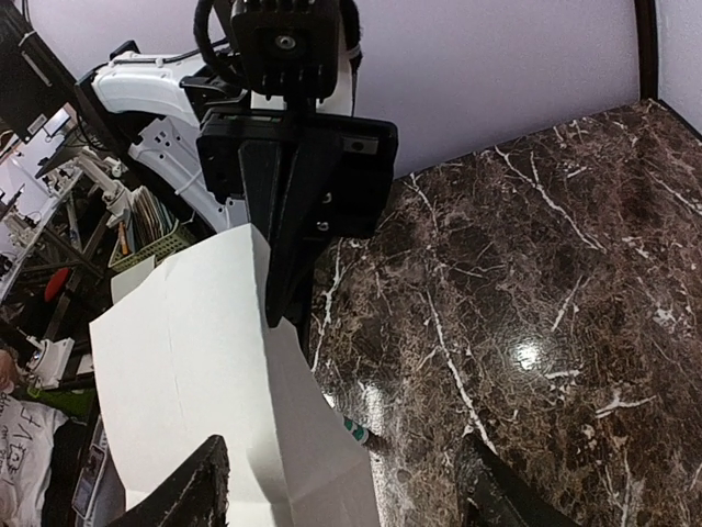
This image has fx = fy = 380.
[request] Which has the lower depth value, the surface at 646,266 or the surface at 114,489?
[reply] the surface at 646,266
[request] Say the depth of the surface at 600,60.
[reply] about 49.7 cm
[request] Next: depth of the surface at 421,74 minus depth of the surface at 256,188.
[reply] about 39.2 cm
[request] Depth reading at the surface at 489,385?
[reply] about 37.8 cm
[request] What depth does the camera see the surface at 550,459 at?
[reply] about 29.8 cm
